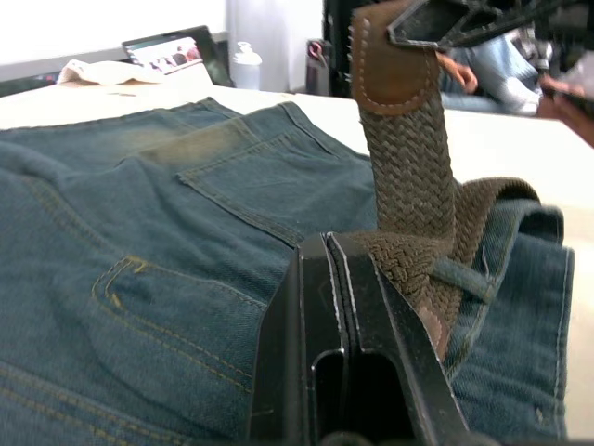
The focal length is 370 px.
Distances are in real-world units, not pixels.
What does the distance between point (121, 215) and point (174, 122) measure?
222 mm

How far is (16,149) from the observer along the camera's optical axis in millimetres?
300

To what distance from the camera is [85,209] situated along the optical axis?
0.787ft

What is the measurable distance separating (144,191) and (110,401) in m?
0.162

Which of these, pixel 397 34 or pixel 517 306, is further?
pixel 517 306

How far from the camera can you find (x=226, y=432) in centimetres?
12.9

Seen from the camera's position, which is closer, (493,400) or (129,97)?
(493,400)

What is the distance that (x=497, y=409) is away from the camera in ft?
0.476

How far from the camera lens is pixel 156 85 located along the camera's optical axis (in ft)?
2.001

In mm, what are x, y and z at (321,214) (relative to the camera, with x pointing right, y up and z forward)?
(18, 6, 268)

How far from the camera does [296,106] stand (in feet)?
1.372

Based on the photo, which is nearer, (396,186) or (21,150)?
(396,186)

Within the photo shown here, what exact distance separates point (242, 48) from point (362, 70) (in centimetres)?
106.2

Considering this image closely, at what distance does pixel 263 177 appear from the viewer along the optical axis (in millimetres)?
312

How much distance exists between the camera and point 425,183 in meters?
0.142

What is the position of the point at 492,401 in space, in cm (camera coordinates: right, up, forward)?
(8.1, -7.4, 14.8)

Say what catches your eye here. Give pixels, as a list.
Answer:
- belt [408,255]
